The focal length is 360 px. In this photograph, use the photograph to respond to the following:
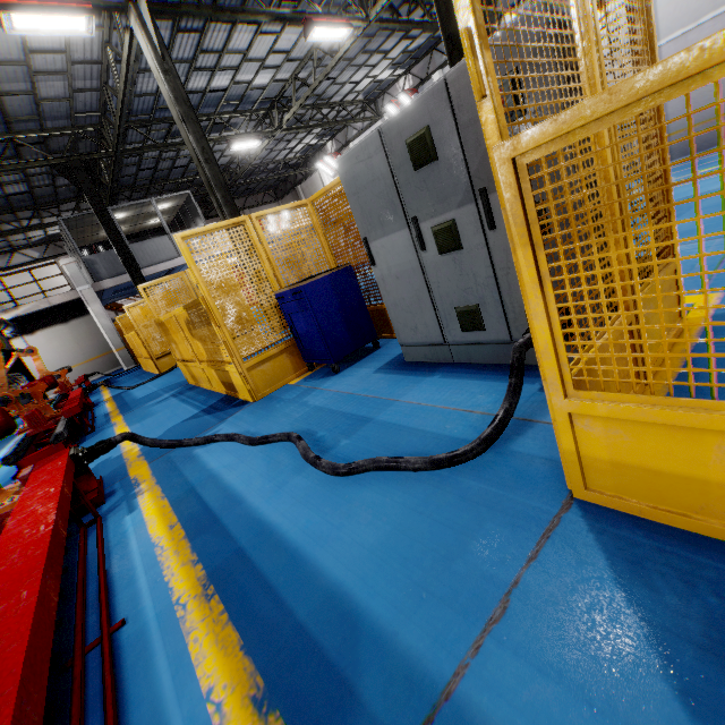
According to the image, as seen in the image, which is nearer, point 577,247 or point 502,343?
point 577,247

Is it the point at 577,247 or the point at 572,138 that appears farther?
the point at 577,247

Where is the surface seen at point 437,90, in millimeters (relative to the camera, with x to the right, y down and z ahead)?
(519, -1876, 2496)

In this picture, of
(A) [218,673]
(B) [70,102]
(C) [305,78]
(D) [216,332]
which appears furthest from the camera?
(C) [305,78]

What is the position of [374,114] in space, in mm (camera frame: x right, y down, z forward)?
(743, -15470, 22656)

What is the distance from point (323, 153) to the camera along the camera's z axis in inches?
1080

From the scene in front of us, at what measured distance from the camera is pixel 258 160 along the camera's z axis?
2509cm

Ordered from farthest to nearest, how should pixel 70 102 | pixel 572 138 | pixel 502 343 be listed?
pixel 70 102
pixel 502 343
pixel 572 138

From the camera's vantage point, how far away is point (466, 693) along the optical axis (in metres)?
1.13

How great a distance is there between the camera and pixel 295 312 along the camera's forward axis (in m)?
4.73

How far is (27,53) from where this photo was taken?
9.73 meters

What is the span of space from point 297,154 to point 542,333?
30.5 m

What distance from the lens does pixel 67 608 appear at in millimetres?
2234

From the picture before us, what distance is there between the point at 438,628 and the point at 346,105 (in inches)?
1022

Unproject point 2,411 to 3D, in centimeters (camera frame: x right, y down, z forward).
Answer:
(-320, 44, 323)

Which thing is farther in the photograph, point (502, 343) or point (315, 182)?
point (315, 182)

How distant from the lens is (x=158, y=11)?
8.59 metres

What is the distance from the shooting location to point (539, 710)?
3.39 feet

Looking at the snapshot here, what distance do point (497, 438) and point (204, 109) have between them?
64.4 ft

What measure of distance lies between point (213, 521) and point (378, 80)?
2408cm

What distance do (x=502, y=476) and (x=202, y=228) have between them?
4.28 metres

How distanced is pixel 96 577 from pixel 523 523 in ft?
8.96

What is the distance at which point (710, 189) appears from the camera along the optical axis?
687 centimetres
